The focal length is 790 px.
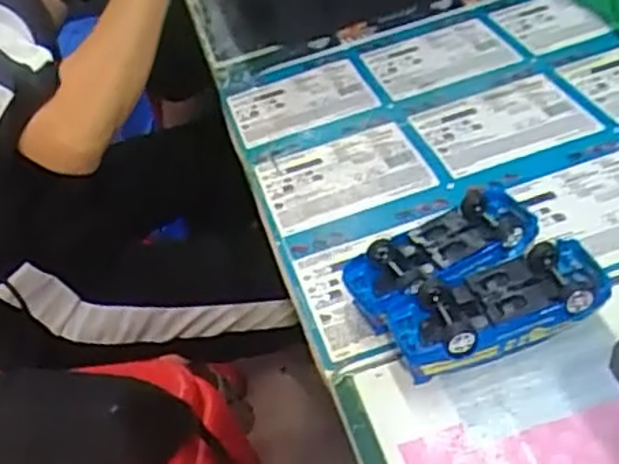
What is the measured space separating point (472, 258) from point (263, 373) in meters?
0.986

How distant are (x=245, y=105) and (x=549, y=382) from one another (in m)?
0.476

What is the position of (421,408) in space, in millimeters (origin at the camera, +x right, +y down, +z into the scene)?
(68, 108, 478)

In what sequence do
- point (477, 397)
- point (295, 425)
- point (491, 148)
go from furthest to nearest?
point (295, 425)
point (491, 148)
point (477, 397)

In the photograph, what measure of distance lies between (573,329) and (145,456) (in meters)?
0.390

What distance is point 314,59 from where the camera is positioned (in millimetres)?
908

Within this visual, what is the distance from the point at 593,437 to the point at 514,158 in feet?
1.007

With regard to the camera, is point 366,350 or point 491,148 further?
point 491,148

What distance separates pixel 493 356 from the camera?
19.36 inches

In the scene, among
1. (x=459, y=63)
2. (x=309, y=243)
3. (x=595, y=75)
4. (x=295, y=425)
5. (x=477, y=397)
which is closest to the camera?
(x=477, y=397)

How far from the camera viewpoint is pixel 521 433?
0.449m

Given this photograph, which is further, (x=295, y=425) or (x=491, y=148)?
(x=295, y=425)

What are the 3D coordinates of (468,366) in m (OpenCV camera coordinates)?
(0.099, 0.084, 0.490)

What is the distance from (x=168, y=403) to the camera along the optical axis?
742mm

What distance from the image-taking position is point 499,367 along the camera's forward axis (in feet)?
1.613

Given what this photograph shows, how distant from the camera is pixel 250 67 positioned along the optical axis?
0.932m

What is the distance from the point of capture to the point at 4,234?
33.35 inches

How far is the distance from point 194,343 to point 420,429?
576 millimetres

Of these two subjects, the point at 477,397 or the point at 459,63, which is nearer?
the point at 477,397

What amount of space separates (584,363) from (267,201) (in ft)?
1.012

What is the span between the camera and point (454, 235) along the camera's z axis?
54.3cm

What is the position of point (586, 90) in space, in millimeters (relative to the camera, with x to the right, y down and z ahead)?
(271, -138, 765)

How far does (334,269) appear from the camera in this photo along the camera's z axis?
0.592 m
